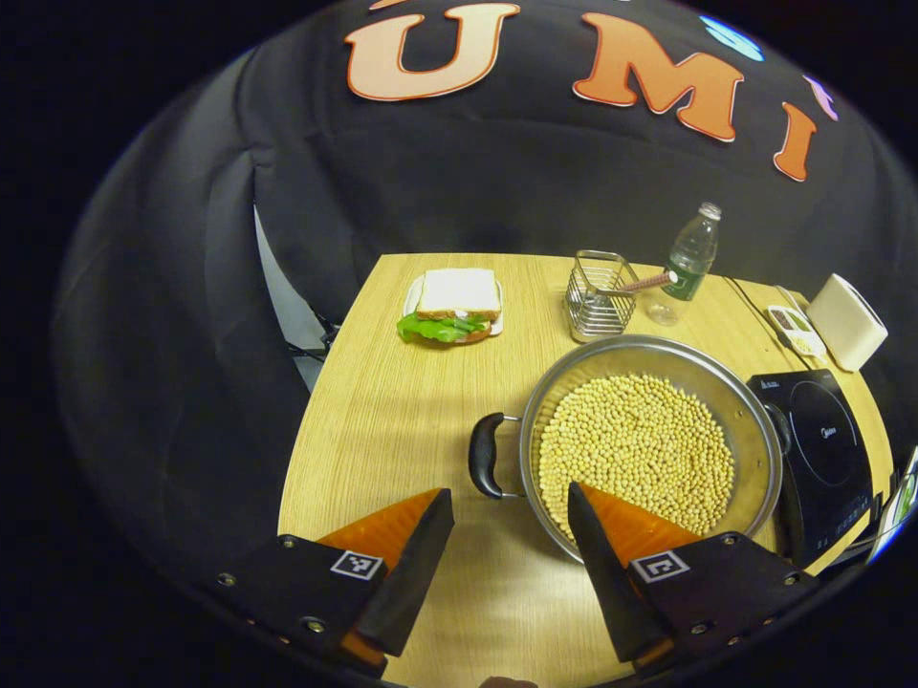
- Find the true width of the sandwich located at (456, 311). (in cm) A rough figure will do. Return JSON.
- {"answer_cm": 10}
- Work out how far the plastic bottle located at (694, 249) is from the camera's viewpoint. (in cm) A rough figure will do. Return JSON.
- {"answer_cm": 33}
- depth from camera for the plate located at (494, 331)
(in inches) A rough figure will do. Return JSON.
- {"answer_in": 15}
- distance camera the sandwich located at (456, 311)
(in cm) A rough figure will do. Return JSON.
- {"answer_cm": 35}
